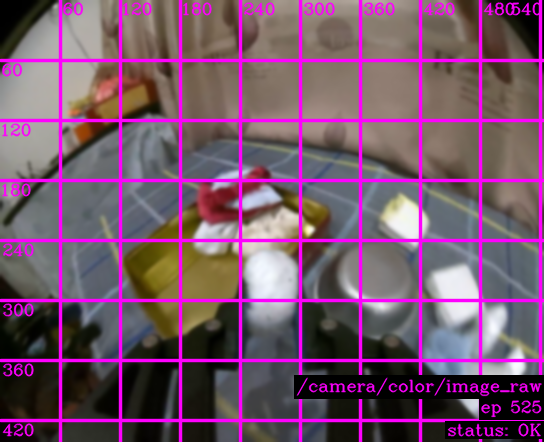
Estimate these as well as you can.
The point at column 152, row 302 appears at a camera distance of 227 mm.
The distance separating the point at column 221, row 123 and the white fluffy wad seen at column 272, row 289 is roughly 672 mm.
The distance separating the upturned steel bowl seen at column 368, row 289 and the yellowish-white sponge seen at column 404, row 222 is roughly 135 mm.
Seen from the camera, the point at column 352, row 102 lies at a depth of 338 mm.
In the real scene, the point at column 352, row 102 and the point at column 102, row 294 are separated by 572 mm, point to point.
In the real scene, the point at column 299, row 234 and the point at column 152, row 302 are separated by 214 mm, point to point.
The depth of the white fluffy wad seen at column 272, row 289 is 102 mm.
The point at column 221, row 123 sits 620 mm from the camera.
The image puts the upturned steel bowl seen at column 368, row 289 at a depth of 176 mm.
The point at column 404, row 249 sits 247 mm from the camera.
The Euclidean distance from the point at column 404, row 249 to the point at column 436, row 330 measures 122 mm.
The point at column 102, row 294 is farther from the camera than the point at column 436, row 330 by 85 mm.
